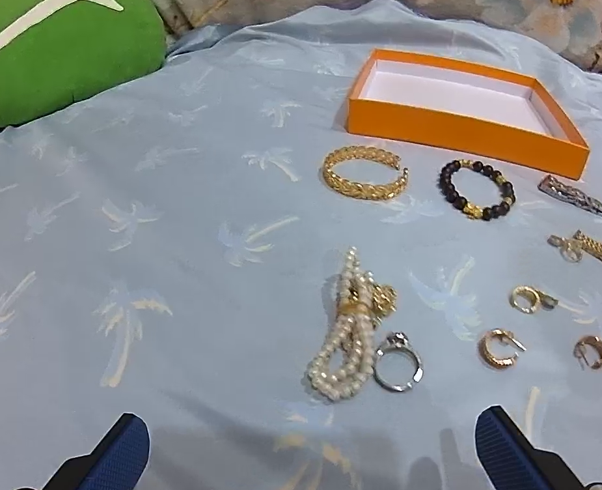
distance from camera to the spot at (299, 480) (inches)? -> 5
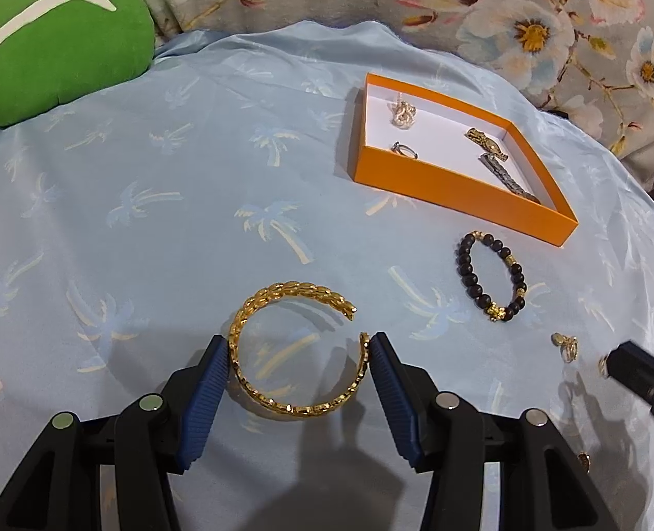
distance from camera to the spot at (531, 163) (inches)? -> 12
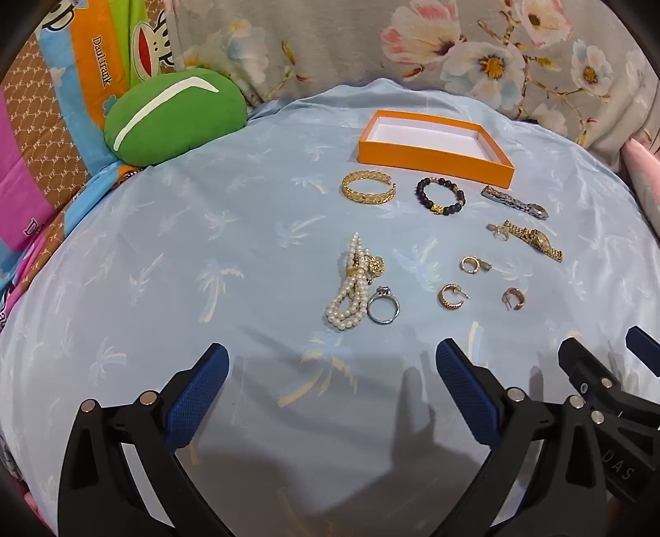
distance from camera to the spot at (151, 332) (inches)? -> 6
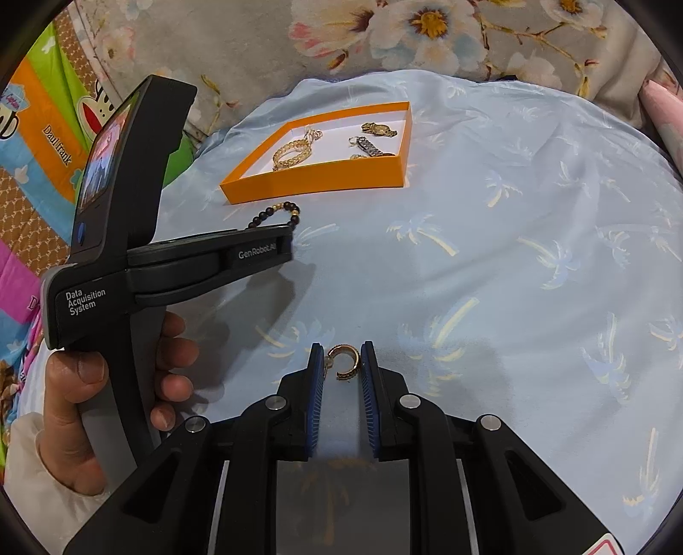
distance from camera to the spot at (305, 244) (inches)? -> 8
